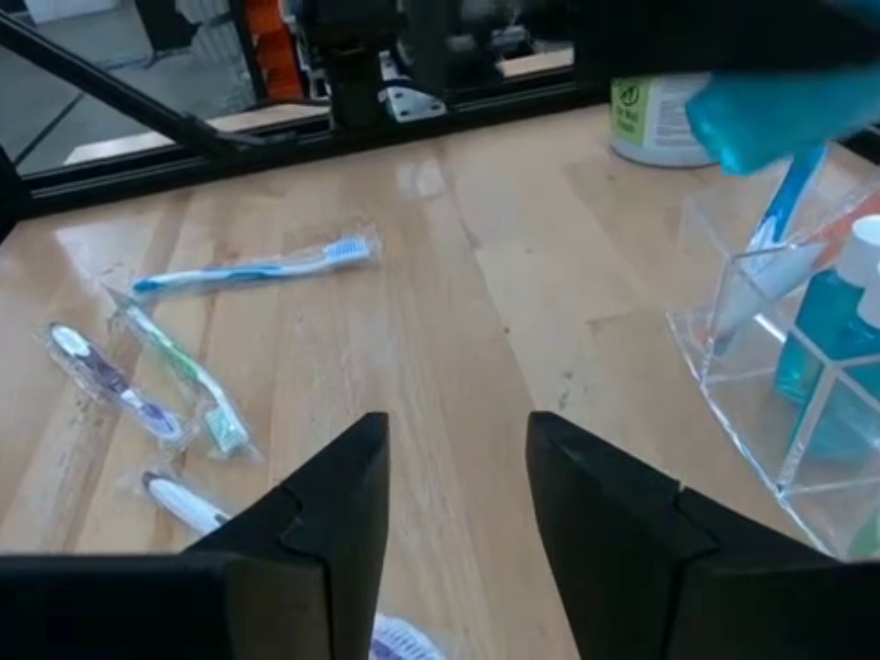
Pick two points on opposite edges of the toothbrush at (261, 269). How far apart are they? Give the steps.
Real size ≈ 17.9 cm
Edges: (141, 294), (371, 247)
Apparent size = √((371 - 141)² + (294 - 247)²) = 235 px
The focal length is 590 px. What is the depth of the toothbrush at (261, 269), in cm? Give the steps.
Distance from the camera = focal length · real size / apparent size = 590 · 17.9 / 235 = 44.9 cm
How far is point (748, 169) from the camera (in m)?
0.19
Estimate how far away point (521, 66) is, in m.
0.65
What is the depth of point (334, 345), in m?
0.37
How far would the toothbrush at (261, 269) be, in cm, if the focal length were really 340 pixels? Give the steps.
Distance from the camera = focal length · real size / apparent size = 340 · 17.9 / 235 = 25.9 cm
